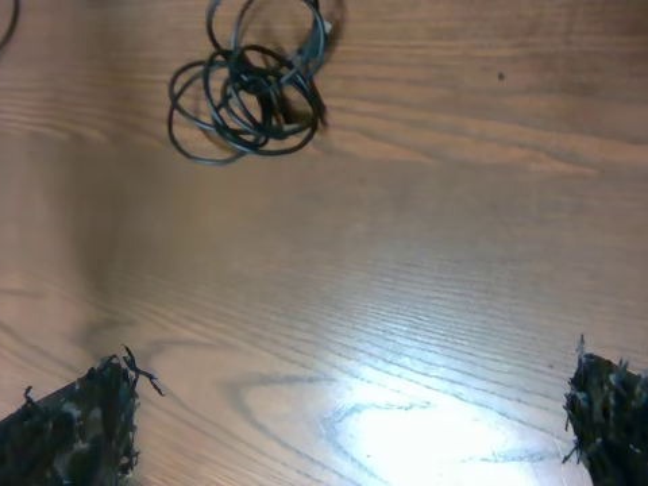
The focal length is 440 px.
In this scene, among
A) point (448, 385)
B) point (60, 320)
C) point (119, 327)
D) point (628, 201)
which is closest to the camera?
point (628, 201)

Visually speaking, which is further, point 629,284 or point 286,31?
point 286,31

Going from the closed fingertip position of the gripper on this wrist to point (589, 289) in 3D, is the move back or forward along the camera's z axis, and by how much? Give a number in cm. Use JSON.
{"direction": "forward", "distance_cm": 18.2}

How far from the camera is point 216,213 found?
1.334ft

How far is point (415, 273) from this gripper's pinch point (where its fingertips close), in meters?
0.24

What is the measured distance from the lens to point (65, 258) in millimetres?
500

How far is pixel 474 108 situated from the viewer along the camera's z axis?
0.31 m

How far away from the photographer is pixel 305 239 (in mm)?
367

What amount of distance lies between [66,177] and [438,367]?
443 mm

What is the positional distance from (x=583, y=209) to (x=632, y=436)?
9.45 inches

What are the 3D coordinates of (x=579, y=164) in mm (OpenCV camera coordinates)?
(167, -52, 278)

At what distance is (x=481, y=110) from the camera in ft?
1.00

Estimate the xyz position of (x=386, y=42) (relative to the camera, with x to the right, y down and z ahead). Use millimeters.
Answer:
(49, -154, 334)

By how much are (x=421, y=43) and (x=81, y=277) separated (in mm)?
420

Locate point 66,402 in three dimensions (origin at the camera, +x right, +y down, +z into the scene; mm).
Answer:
(-44, 28, 77)

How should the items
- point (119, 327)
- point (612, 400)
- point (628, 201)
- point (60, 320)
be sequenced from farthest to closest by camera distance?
point (60, 320) → point (119, 327) → point (628, 201) → point (612, 400)

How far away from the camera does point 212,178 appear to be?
0.41 meters

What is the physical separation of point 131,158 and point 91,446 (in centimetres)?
41.8

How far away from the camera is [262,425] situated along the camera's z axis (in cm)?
38.9

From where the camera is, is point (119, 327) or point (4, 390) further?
point (4, 390)

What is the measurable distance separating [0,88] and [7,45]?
0.172ft

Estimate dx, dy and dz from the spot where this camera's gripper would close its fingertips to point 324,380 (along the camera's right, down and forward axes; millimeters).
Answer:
(-3, 78, 266)

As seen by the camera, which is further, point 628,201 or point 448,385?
point 448,385

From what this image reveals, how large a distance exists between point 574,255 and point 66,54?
545 millimetres

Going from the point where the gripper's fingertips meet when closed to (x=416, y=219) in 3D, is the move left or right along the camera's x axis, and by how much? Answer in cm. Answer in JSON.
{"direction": "right", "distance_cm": 6.6}

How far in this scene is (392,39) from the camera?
33.2 centimetres

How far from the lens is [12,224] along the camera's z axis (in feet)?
1.77
